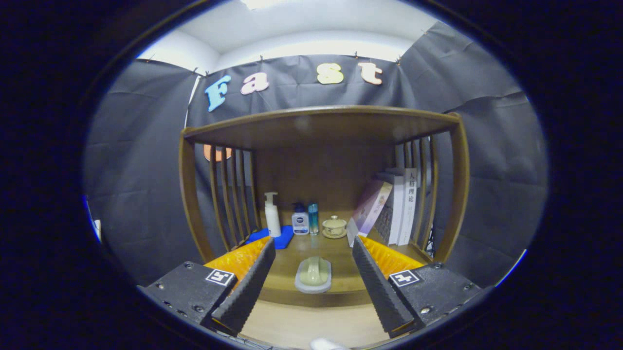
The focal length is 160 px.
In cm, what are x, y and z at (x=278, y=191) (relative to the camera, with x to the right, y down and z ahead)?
(-13.9, 5.9, 56.1)

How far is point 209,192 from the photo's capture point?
3.022 feet

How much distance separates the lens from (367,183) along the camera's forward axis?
533 millimetres

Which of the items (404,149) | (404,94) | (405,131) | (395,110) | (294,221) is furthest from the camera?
(404,94)

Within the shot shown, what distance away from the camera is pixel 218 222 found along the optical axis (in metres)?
0.331

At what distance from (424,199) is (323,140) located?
325mm

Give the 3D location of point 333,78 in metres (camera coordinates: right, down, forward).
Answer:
(0.118, -0.783, 0.861)

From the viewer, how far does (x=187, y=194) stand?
240 mm

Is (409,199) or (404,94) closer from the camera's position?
(409,199)

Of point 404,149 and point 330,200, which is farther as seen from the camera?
point 330,200

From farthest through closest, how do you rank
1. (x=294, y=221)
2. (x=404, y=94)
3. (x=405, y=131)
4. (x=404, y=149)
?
(x=404, y=94)
(x=294, y=221)
(x=404, y=149)
(x=405, y=131)

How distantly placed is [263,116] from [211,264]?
22.1 centimetres

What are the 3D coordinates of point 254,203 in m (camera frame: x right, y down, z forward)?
(-0.230, 0.113, 0.551)

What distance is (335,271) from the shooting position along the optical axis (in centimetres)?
31.1

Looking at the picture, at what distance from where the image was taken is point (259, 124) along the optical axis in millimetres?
234

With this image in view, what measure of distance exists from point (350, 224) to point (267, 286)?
367mm

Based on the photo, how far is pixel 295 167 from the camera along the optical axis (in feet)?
1.798

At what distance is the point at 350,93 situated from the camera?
0.858 meters

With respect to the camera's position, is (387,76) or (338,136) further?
(387,76)

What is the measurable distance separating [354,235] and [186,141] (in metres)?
0.515

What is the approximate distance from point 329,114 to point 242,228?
0.446 meters

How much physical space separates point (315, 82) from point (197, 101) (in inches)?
39.11

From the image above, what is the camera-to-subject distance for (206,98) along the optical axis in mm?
881
